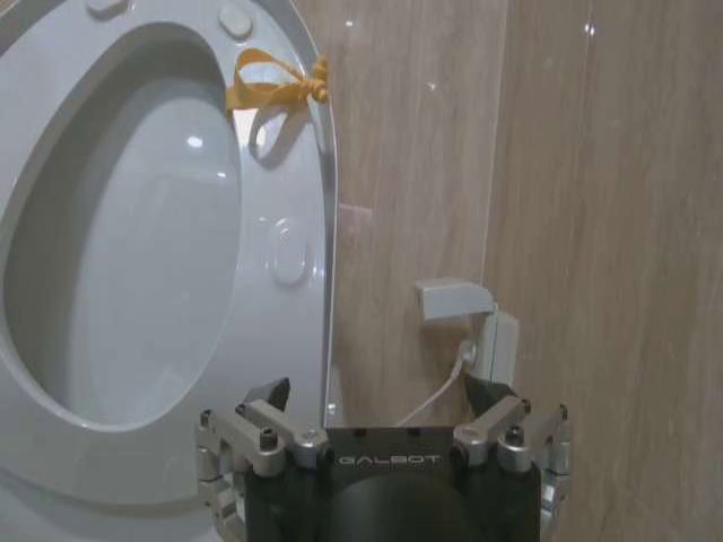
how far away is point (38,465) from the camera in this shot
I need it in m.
approximately 0.297 m
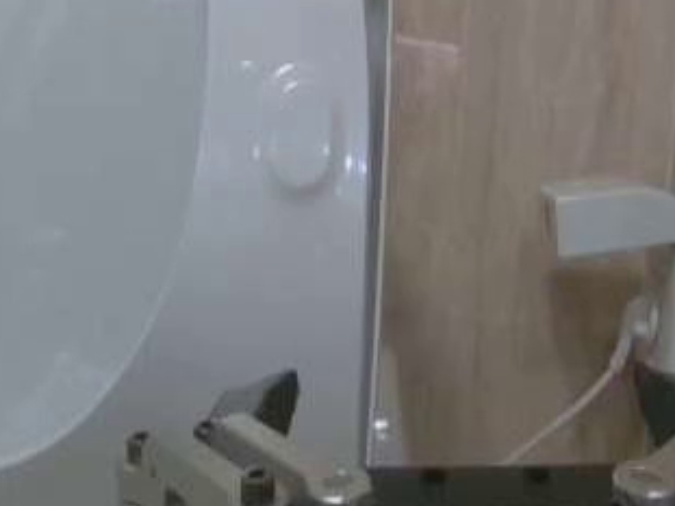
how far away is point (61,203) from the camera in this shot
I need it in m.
approximately 0.390 m
